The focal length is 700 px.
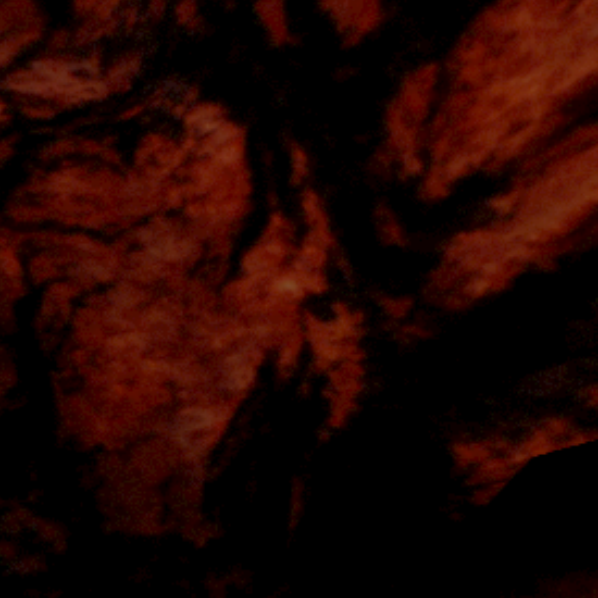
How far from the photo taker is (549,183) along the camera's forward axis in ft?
13.9

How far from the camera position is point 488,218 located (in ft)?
14.6

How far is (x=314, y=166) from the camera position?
4844 mm

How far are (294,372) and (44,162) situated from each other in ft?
7.60

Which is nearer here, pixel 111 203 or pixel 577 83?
pixel 577 83

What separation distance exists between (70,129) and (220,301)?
167 cm

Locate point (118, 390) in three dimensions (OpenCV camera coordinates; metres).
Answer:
(-1.28, 0.64, 4.73)

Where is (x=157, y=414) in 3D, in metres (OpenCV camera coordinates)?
(-1.00, 0.81, 4.73)

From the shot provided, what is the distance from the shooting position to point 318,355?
186 inches

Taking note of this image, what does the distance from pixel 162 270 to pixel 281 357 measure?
41.7 inches

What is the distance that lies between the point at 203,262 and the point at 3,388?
172 centimetres

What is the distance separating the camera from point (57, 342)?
4713mm

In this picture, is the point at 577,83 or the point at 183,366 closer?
the point at 577,83

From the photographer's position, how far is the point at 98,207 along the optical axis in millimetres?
4945

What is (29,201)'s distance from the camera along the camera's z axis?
15.8 ft

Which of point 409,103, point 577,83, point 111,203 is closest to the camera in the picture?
point 577,83

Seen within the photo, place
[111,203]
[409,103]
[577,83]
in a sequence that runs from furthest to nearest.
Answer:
1. [111,203]
2. [409,103]
3. [577,83]

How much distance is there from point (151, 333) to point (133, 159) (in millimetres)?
1293

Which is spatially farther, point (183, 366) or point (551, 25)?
point (183, 366)

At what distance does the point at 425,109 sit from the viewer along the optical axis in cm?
459

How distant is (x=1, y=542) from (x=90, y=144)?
2911mm

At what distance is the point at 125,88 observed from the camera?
5.20 metres

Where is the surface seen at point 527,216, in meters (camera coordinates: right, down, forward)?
(1.21, -0.41, 4.32)
